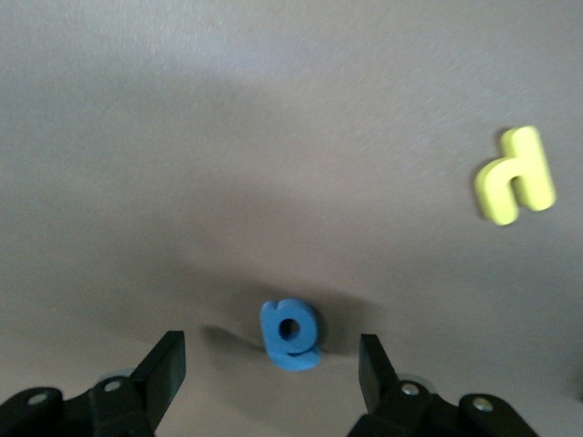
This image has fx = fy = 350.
Let me check the distance from the surface at [89, 145] to the surface at [405, 311]. Round it. Answer: About 15 centimeters
Estimate the camera's range to the surface at [89, 145]. Round it. Answer: About 14 centimeters
From this vantage point, how far off is the surface at [558, 41]? Round it. Answer: About 13 centimeters
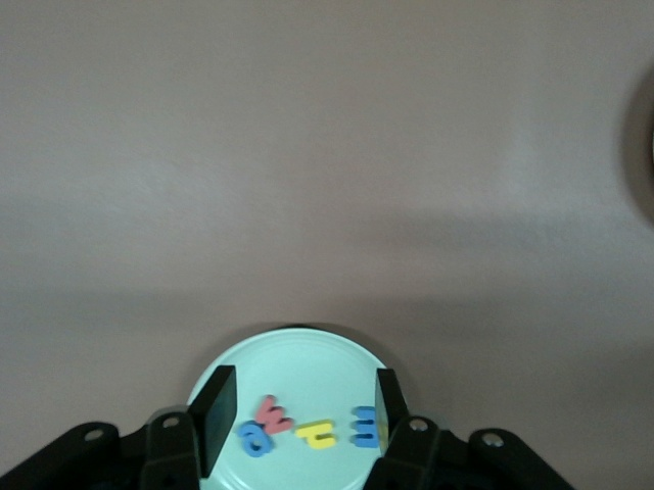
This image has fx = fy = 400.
Let me check the distance from the surface at [581, 314] to the surface at [65, 232]. Round it. Answer: About 48 centimeters
Estimate the camera's range to the surface at [636, 311]. Round it. Answer: About 38 centimeters
From this vantage point, how far off is the surface at [529, 160]? Round it. Answer: About 36 centimeters
